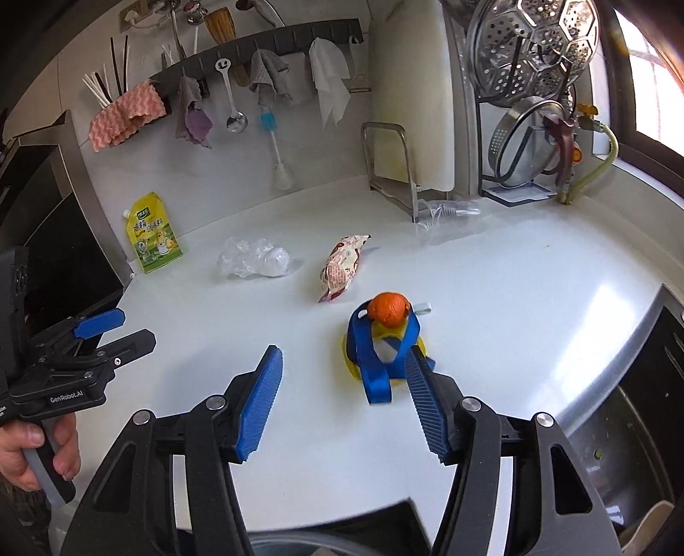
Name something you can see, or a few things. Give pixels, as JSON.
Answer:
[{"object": "sink", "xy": [616, 462]}]

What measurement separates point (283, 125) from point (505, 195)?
0.457 metres

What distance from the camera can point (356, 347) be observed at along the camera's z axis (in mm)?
222

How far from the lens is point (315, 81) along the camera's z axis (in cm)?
37.7

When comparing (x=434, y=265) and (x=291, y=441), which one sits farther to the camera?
(x=434, y=265)

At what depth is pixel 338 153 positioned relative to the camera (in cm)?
54.2

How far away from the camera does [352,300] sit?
31.6 centimetres

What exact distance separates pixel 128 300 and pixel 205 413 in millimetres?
583

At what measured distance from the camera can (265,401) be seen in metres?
0.090

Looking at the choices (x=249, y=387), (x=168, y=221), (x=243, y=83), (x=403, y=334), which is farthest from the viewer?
(x=168, y=221)

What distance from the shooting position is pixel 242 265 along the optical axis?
0.381 meters

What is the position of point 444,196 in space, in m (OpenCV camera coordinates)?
(0.166, -0.156, 0.388)

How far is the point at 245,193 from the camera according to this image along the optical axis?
0.543 meters

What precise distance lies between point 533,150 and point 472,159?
4.31 inches

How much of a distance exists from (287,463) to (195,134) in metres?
0.517

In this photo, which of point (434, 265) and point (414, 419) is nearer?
point (414, 419)

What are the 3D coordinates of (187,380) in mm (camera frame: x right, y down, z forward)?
(-185, 105, 259)

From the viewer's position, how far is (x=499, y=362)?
0.210m
